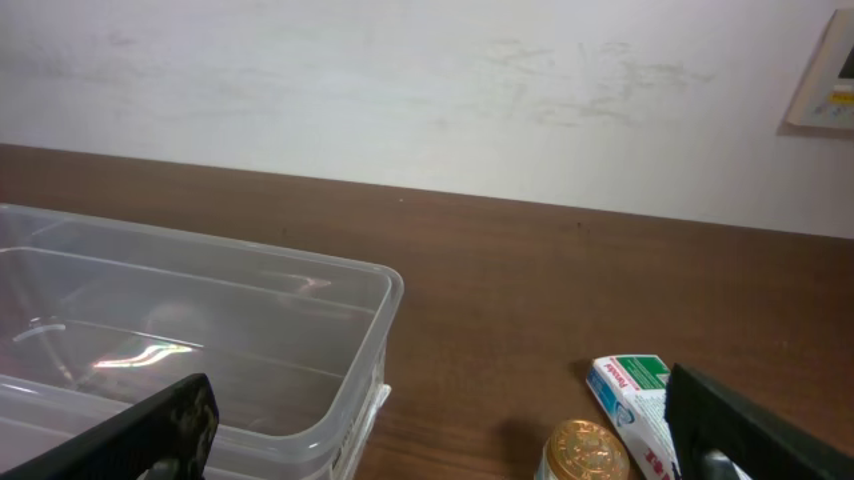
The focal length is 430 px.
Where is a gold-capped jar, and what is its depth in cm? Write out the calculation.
Location: (585, 455)
Edges: (543, 450), (625, 450)
Apparent span = 625 - 543 = 82 px
Physical span ≈ 4.2 cm
Distance from the camera = focal length * physical span / apparent span = 430 * 4.2 / 82 = 22.0 cm
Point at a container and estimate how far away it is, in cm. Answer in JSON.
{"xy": [140, 306], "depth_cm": 33.2}
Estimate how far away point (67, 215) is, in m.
0.310
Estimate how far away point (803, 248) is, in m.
0.561
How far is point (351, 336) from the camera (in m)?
0.292
